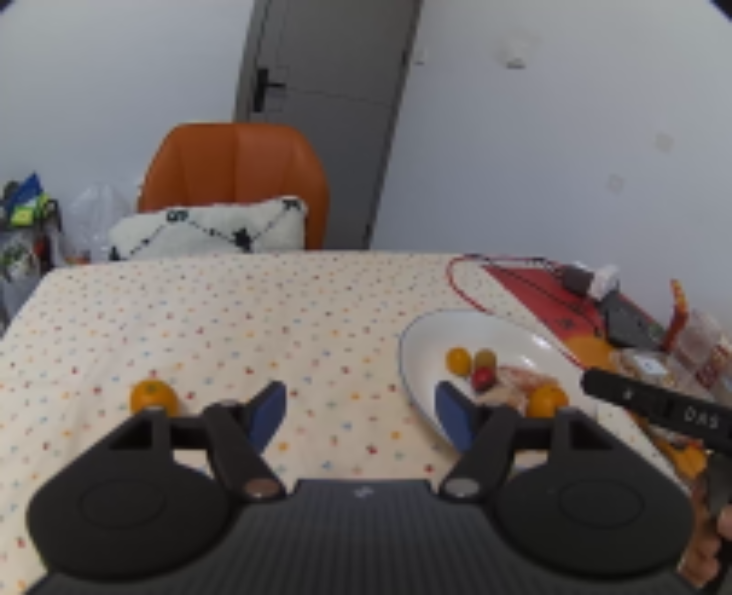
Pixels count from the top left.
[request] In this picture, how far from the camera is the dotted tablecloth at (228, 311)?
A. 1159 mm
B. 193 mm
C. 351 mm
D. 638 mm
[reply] C
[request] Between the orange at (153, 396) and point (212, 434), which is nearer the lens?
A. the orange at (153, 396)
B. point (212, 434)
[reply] B
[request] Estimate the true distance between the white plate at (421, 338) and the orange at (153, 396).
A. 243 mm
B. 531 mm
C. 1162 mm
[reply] A
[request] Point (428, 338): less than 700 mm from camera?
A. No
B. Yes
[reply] B
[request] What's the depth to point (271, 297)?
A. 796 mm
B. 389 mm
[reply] B
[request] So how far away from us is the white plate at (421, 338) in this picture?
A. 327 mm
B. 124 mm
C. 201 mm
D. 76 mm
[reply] A
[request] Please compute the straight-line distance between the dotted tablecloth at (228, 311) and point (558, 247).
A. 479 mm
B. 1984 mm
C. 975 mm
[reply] C
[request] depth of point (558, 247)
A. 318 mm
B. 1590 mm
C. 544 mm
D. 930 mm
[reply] D
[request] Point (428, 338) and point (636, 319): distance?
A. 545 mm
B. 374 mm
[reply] A
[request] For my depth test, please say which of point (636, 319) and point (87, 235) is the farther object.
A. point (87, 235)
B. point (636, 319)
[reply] A
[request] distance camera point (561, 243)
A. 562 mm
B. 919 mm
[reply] B
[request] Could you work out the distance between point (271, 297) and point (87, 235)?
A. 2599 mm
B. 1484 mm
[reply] B
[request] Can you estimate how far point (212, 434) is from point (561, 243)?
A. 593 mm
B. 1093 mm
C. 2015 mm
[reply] B
